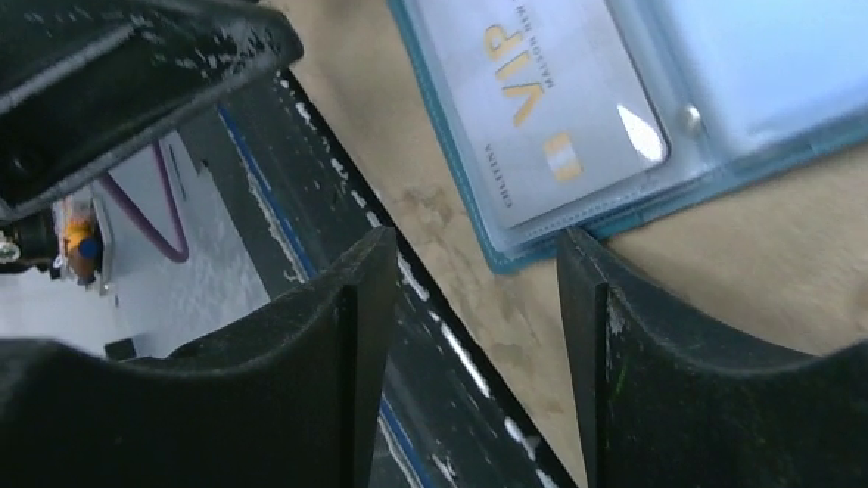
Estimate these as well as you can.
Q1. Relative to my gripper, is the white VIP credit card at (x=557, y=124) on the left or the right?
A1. right

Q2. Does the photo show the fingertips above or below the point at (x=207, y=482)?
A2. above

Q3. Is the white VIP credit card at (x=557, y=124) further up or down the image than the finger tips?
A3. up

